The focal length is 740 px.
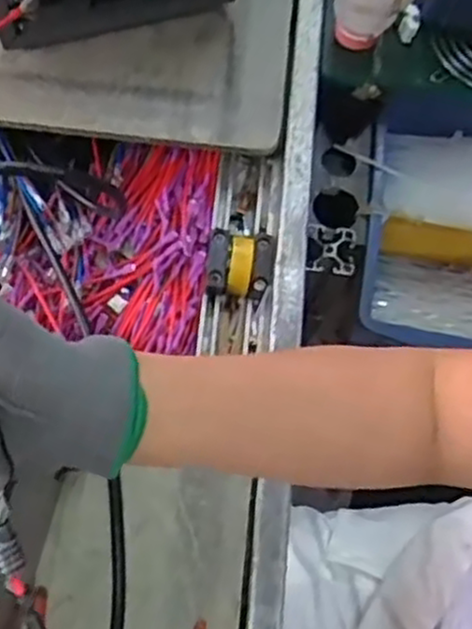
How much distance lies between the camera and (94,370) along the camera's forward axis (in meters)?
0.338

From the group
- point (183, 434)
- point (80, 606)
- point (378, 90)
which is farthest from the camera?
point (378, 90)

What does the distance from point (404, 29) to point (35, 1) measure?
31.4cm

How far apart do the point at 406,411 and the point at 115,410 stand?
0.155 m

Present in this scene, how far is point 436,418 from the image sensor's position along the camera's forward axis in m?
0.402

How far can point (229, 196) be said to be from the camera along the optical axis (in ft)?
2.126

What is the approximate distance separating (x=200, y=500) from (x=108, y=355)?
0.195m

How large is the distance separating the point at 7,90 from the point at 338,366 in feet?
1.244

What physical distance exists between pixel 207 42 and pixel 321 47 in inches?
3.95

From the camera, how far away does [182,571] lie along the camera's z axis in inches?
19.41

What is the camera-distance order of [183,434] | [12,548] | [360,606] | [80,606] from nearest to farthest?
1. [12,548]
2. [183,434]
3. [80,606]
4. [360,606]

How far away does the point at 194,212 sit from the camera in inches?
24.73

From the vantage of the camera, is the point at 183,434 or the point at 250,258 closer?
the point at 183,434

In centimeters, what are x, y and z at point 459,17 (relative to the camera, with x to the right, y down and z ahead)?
(18.2, -24.6, 63.4)

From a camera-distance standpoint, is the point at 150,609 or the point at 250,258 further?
the point at 250,258

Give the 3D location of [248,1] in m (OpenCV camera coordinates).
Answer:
(0.010, -0.282, 0.666)

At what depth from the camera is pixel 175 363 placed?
0.377 metres

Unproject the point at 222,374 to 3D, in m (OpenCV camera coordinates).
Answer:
(-0.007, 0.031, 0.380)

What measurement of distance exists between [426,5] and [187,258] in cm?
28.4

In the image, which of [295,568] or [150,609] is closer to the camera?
[150,609]

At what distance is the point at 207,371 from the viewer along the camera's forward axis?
0.379 meters

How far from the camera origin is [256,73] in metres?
0.626

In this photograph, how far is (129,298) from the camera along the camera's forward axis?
619mm
